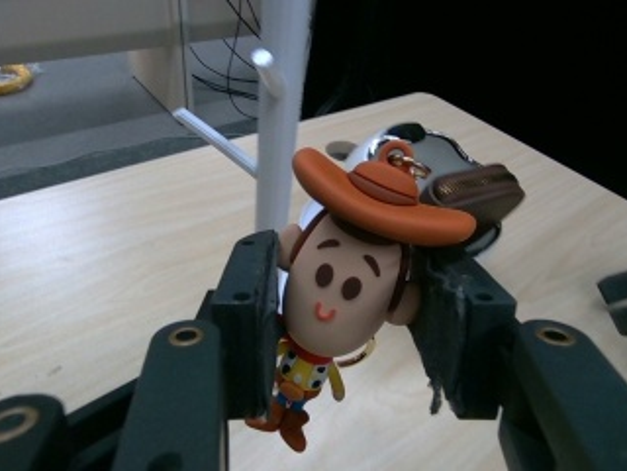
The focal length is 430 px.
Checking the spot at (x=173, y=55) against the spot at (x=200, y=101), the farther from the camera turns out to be the spot at (x=200, y=101).
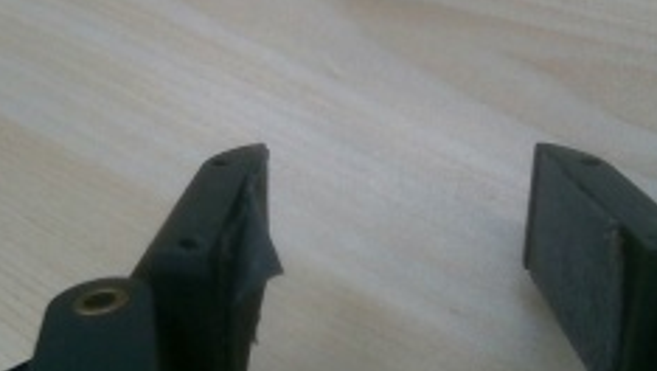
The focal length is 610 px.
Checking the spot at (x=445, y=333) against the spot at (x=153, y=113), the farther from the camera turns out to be the spot at (x=153, y=113).
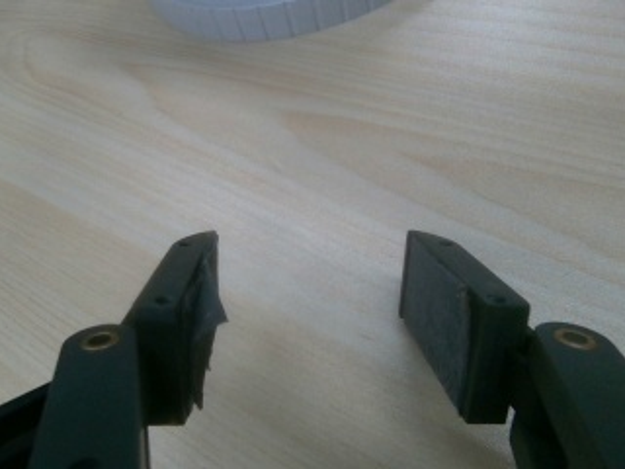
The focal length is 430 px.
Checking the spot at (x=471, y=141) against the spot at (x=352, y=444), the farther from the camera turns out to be the spot at (x=471, y=141).
